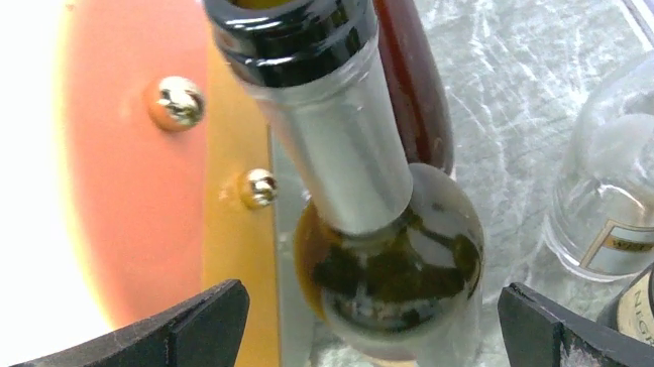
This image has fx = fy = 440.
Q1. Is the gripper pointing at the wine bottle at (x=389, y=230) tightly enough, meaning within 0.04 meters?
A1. yes

